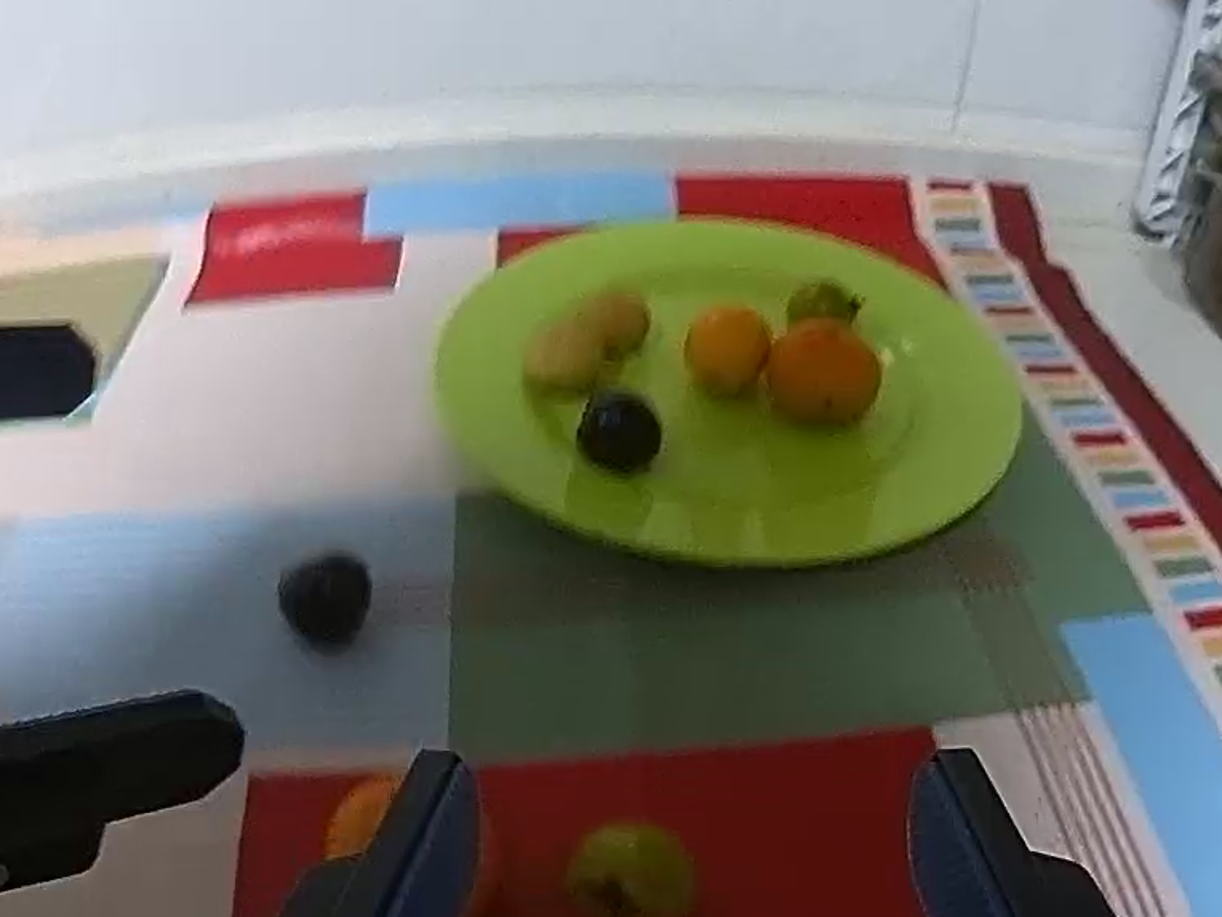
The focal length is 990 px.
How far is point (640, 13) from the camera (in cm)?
44.7
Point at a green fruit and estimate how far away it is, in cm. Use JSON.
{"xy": [630, 874], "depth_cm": 20.4}
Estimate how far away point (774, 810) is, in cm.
24.6
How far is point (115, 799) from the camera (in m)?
0.098
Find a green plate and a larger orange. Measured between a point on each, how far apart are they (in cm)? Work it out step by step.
Green plate: pixel (738, 492), depth: about 33.1 cm
Larger orange: pixel (826, 376), depth: about 34.3 cm
Gap across the image: about 5.2 cm
Depth gap = 34.3 - 33.1 = 1.2 cm
Distance = sqrt(gap across the image^2 + depth gap^2) = sqrt(5.2^2 + 1.2^2) = 5.3 cm
